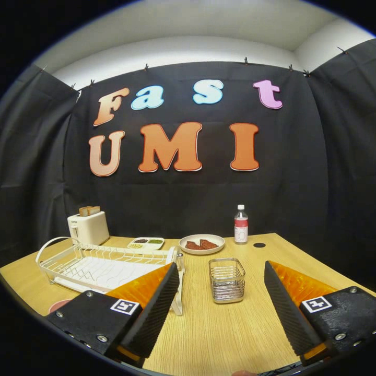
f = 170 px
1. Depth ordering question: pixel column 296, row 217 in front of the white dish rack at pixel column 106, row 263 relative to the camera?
No
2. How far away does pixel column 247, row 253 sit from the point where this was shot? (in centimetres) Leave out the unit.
59
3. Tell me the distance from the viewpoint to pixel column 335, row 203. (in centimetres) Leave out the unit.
70
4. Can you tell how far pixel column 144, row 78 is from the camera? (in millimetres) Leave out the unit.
960
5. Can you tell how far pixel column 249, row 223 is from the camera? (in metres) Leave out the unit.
0.85
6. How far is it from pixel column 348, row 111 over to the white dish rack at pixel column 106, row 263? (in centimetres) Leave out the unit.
143
